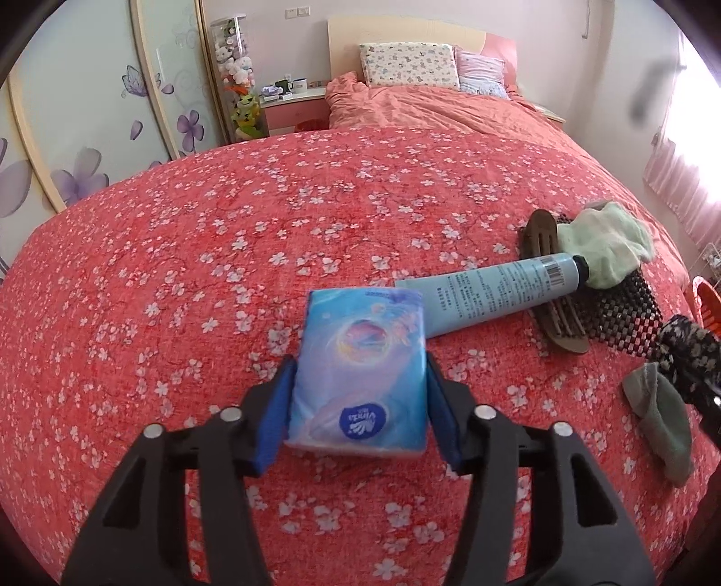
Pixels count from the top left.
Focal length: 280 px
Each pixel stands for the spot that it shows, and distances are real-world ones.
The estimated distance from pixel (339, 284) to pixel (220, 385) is 8.5 cm.
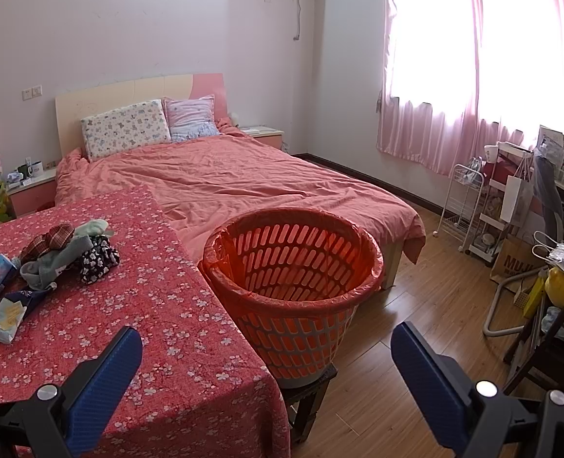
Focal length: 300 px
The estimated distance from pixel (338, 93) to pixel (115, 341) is 312.8 cm.
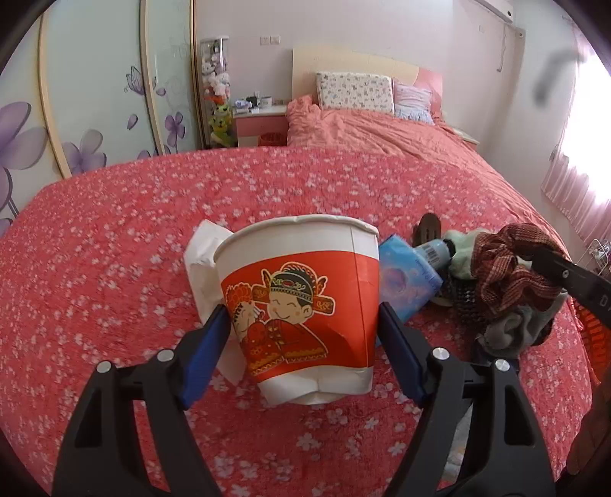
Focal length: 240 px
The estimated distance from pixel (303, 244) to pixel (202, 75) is 211.1 cm.
